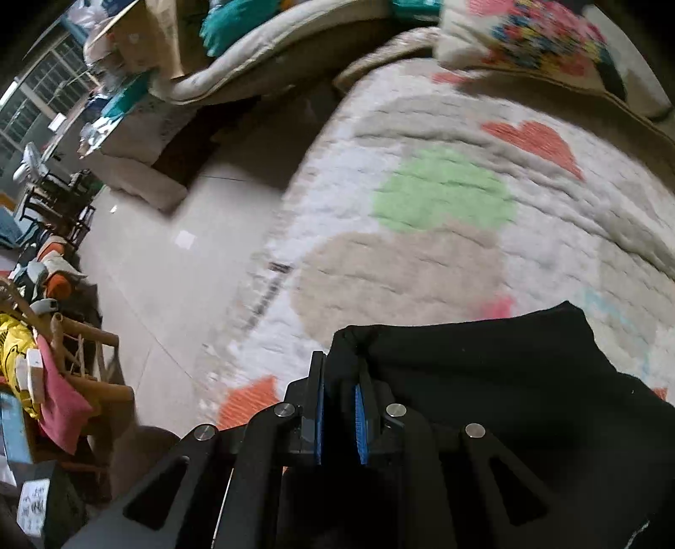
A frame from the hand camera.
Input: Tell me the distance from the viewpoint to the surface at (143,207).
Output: 99.4 centimeters.
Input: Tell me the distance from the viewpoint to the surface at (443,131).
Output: 17.2 centimeters.
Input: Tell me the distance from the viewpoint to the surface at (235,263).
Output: 67.4 centimeters.
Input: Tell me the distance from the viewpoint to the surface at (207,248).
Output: 72.9 centimeters.
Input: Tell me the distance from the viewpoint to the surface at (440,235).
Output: 15.3 centimeters.
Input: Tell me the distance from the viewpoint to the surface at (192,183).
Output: 88.7 centimeters.
